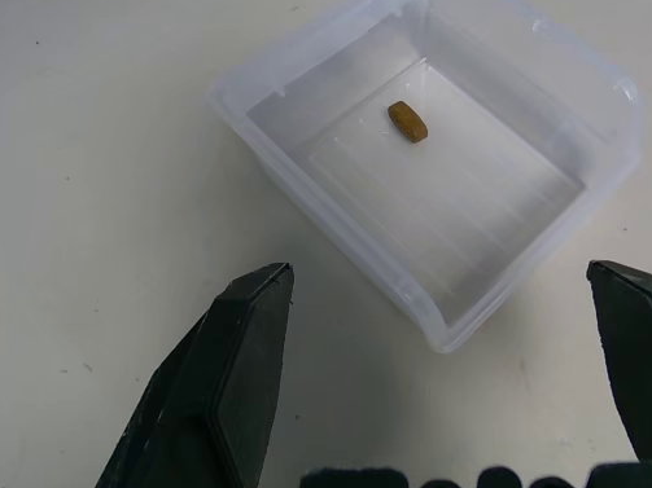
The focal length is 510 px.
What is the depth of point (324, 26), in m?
0.19
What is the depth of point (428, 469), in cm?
15.5
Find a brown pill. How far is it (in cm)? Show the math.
Position in the image: (408, 121)
Endpoints: (391, 105), (425, 139)
Span in pixels = √((425 - 391)² + (139 - 105)²) = 48 px
Real span ≈ 2.0 cm
Depth = focal length · real span / span in pixels = 510 · 2.0 / 48 = 21.2 cm
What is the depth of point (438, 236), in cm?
18.9
